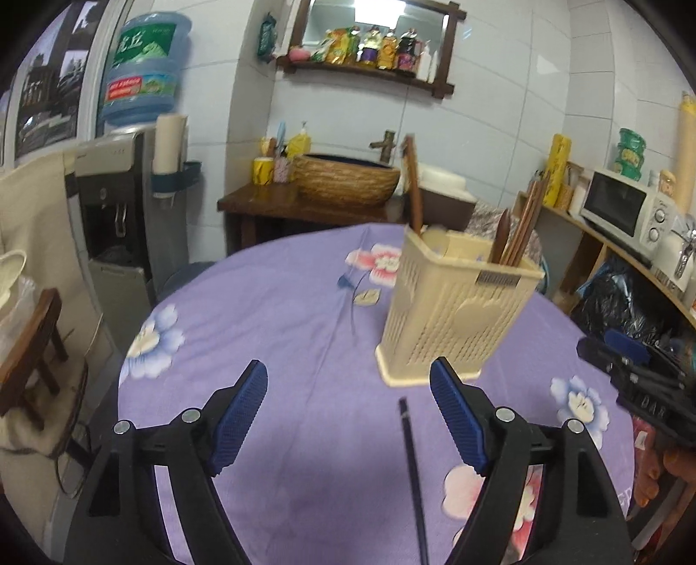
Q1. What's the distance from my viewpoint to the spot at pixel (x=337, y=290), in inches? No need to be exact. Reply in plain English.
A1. Measured from the camera, the spot at pixel (x=337, y=290) is 16 in away.

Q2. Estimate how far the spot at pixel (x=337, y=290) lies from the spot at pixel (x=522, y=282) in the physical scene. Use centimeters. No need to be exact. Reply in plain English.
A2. The distance of the spot at pixel (x=522, y=282) from the spot at pixel (x=337, y=290) is about 26 cm.

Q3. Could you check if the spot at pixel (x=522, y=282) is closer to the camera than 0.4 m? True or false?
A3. True

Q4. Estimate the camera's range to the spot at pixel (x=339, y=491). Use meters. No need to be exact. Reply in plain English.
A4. Seen from the camera, the spot at pixel (x=339, y=491) lies at a depth of 0.17 m.

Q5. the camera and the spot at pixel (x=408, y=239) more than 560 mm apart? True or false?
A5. False

